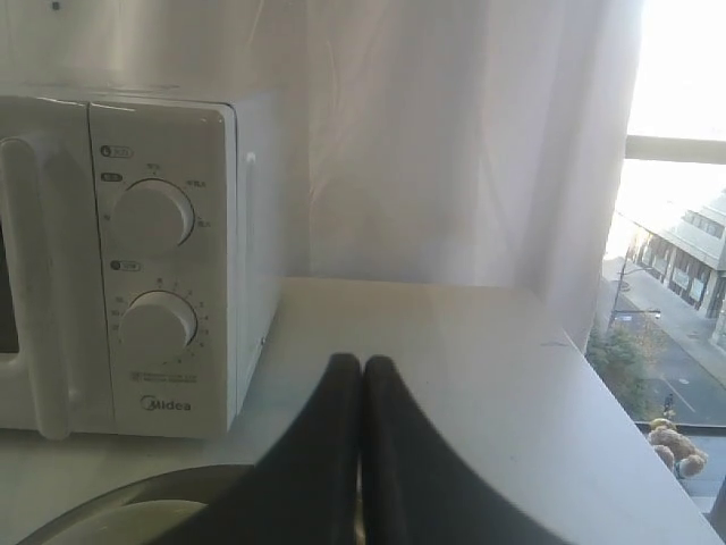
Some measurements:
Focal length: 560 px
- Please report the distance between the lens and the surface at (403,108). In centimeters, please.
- I'd estimate 65.1 cm.
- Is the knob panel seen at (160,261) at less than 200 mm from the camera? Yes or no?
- no
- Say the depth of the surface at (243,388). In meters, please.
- I'd estimate 0.450 m.
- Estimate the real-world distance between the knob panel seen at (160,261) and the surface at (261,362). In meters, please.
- 0.207 m
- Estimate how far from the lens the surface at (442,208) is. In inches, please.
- About 27.5 in.
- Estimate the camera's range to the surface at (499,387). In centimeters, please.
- 49.6 cm, roughly.
